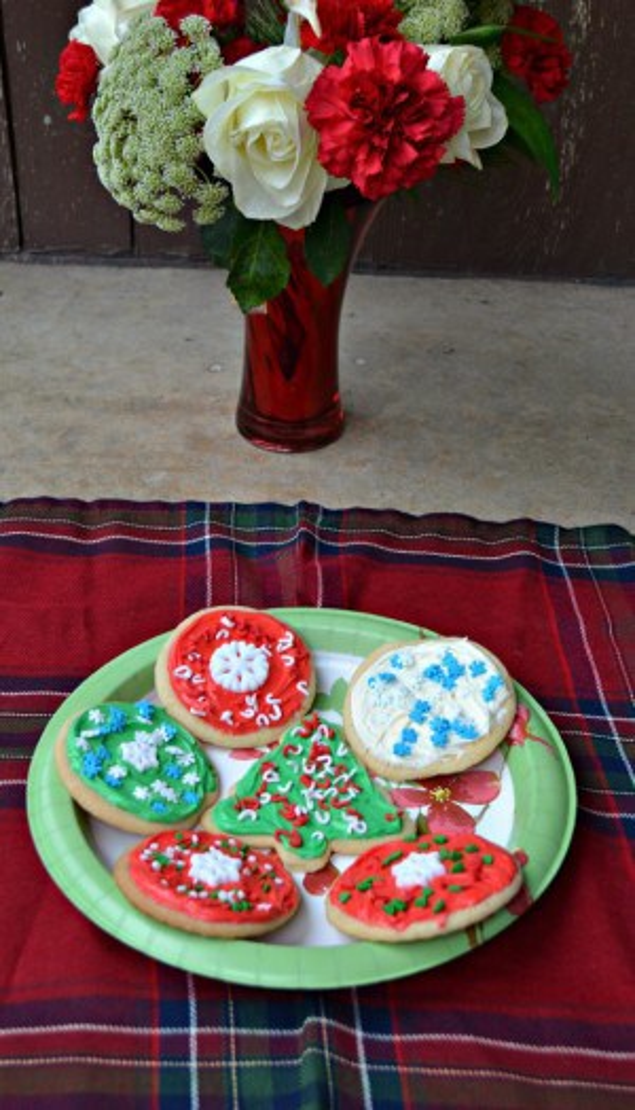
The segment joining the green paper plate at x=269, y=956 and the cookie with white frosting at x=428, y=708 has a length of 6.3 inches.
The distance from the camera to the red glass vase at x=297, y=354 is 50.2 inches.
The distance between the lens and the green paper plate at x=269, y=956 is 29.8 inches.
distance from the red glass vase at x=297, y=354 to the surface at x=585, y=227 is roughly 24.1 inches
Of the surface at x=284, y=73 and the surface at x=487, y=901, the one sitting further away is the surface at x=284, y=73.
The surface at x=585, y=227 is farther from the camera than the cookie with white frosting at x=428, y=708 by 36.5 inches.
